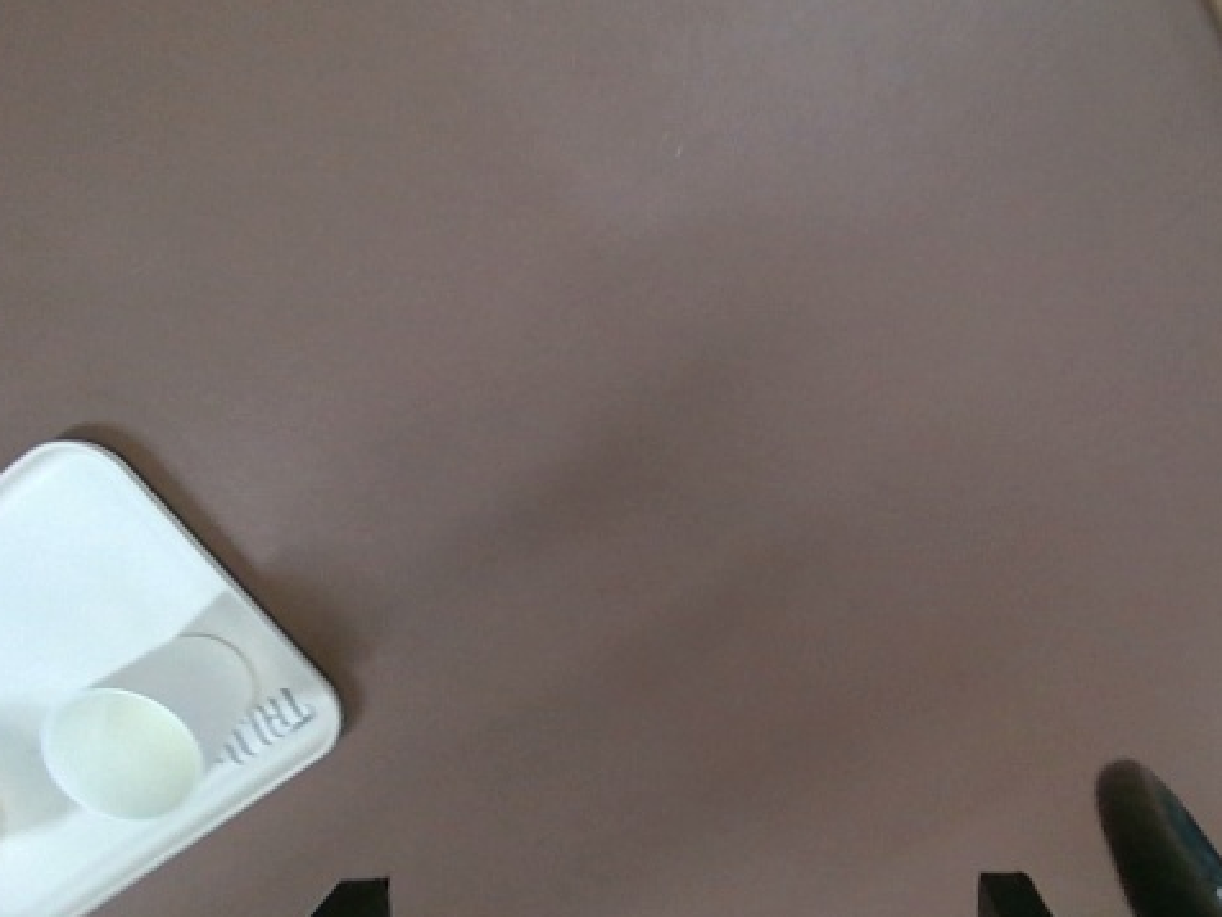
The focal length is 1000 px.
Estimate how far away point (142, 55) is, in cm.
45.4
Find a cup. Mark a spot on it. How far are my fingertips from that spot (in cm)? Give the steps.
Where the fingertips would meet: at (685, 889), depth ≈ 16.4 cm
Cup: at (132, 743), depth ≈ 49.3 cm
Forward = object depth - fingertip depth = 49.3 - 16.4 = 32.9 cm
Right of the fingertips ≈ -29.9 cm
Down from the fingertips ≈ 4.8 cm
Straight-line distance = sqrt(forward^2 + right^2 + down^2) = sqrt(32.9^2 + (-29.9)^2 + 4.8^2) = 44.7 cm
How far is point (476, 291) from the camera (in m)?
0.491
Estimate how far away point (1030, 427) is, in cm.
51.5
